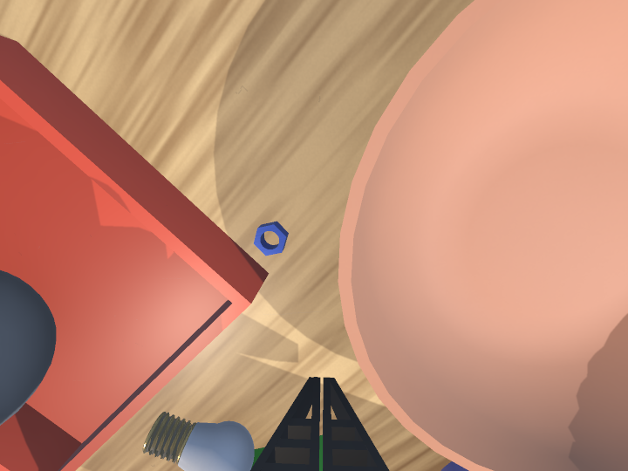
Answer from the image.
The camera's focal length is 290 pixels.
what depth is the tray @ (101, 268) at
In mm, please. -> 102 mm.
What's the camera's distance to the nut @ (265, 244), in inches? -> 3.8 in.
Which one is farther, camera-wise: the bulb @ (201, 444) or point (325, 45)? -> The bulb @ (201, 444).
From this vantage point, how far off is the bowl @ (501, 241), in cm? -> 8.8 cm.
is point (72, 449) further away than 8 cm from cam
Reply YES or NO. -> YES.
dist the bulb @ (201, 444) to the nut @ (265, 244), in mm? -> 78 mm.
